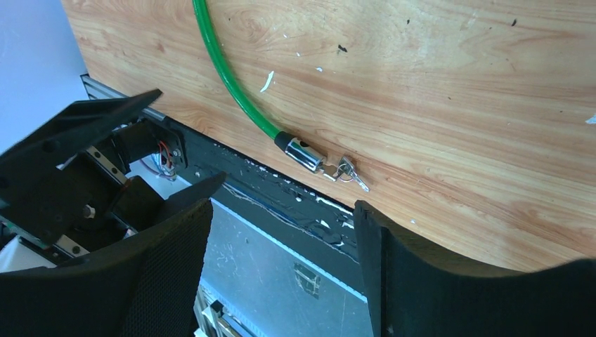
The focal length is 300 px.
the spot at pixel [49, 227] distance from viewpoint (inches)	8
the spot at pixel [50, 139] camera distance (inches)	8
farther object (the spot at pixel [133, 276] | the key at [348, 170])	key at [348, 170]
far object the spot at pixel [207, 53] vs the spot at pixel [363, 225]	spot at pixel [207, 53]
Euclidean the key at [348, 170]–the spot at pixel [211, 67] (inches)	8
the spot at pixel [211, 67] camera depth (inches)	15
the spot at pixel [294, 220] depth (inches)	16
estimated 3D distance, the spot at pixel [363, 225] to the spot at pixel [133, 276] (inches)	3
